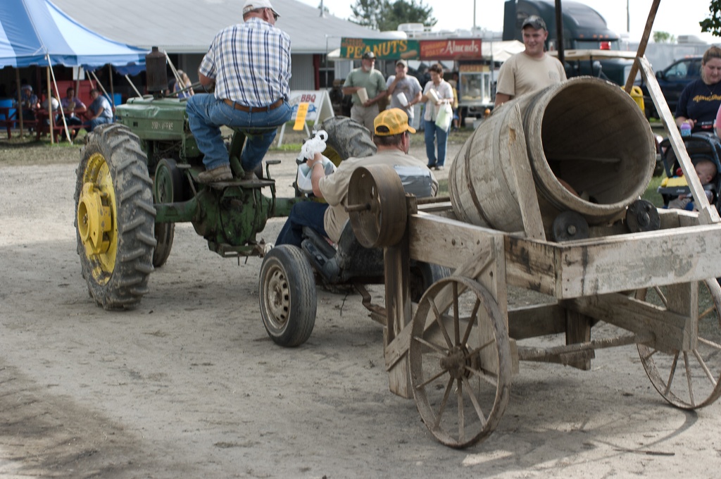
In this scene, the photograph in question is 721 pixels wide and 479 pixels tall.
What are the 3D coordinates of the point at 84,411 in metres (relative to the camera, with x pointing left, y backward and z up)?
(1.36, -8.68, -0.85)

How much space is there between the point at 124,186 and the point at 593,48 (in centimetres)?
4476

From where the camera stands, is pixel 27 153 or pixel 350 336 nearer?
pixel 350 336

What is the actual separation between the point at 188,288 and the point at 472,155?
636 centimetres

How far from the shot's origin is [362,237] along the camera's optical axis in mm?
8616

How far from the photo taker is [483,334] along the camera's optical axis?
7517 mm

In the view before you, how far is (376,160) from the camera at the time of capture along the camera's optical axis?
9.99 metres

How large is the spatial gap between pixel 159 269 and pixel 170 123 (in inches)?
63.4

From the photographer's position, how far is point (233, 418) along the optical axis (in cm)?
850

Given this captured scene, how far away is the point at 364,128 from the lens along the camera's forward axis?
1399 cm

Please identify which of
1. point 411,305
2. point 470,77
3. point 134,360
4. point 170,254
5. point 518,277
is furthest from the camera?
point 470,77

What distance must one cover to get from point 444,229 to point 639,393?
180 cm

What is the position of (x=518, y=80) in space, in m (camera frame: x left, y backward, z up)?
(-1.20, -13.33, 1.20)

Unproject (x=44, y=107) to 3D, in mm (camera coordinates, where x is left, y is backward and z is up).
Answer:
(7791, -43394, 3257)

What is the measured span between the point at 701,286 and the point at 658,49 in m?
59.9

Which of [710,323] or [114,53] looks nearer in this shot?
[710,323]

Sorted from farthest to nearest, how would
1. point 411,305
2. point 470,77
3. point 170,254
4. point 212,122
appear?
1. point 470,77
2. point 170,254
3. point 212,122
4. point 411,305

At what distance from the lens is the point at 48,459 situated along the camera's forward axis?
7.55m

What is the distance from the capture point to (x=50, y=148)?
1504 inches

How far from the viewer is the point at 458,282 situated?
24.9 feet

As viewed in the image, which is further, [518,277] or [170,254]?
[170,254]

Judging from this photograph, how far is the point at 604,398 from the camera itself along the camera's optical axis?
29.4 feet

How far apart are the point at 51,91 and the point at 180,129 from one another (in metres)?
32.5
